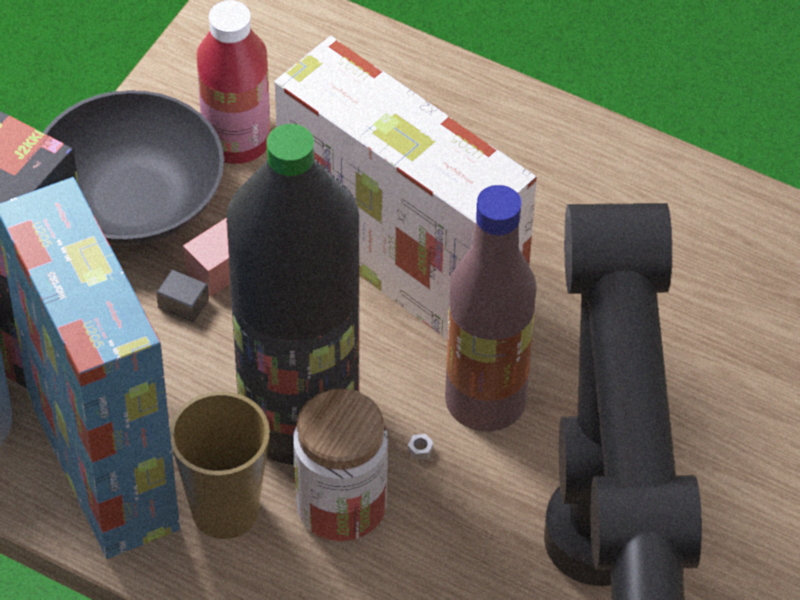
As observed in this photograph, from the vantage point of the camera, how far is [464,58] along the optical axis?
217.3 centimetres

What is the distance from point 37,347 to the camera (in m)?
1.836

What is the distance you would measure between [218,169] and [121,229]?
0.088 meters

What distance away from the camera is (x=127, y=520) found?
1.865 m

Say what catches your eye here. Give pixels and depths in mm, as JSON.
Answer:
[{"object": "box", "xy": [399, 174], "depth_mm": 1903}, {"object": "nut", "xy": [423, 441], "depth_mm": 1949}]

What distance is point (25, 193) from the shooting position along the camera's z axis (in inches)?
71.63

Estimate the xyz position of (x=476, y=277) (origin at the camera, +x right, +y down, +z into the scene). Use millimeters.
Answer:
(52, -15, 1834)

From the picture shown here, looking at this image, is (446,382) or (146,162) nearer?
(446,382)

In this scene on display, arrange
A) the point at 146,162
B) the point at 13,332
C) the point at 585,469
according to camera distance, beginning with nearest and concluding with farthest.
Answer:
the point at 585,469
the point at 13,332
the point at 146,162

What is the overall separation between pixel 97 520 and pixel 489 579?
0.276 meters

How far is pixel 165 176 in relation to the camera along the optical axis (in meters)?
2.091

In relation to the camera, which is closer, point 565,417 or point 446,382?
point 565,417

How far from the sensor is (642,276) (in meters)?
1.730

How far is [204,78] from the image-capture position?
203.7 centimetres

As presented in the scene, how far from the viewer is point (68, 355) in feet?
5.645

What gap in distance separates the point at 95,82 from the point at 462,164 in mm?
1404

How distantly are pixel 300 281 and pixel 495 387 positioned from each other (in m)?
0.214

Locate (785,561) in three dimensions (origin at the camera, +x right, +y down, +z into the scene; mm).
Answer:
(271, 184, 1898)
